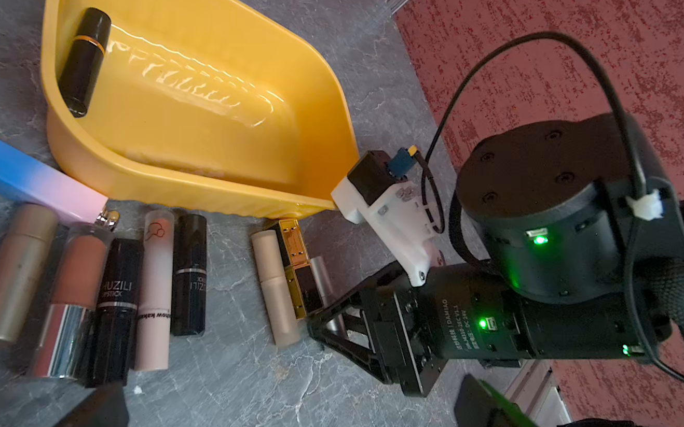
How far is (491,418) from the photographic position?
8.7cm

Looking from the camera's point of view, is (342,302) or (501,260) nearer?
(501,260)

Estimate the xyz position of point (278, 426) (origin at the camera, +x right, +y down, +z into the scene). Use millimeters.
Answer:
(-48, 144, 253)

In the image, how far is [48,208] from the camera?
0.554 feet

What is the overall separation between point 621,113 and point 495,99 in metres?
0.623

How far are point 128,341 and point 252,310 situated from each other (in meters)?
0.101

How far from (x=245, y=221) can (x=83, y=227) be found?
126mm

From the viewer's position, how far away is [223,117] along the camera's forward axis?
304 millimetres

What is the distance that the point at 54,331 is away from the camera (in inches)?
6.09

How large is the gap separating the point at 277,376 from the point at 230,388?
0.041m

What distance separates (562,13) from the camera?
0.660 metres

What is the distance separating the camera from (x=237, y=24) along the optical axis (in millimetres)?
285

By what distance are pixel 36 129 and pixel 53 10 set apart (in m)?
0.072

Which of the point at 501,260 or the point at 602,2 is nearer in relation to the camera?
the point at 501,260

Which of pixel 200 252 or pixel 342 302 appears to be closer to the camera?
pixel 200 252

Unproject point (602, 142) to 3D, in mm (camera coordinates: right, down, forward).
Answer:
(107, -28, 164)

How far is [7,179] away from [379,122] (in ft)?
1.536

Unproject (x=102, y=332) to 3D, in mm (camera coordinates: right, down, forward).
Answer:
(-129, 60, 172)

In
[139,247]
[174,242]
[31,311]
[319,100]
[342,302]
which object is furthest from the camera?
[319,100]

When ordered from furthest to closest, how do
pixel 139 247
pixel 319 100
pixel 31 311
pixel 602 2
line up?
1. pixel 602 2
2. pixel 319 100
3. pixel 139 247
4. pixel 31 311

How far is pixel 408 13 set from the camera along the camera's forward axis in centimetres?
82.1

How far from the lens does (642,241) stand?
0.160 metres

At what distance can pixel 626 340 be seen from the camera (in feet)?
0.614
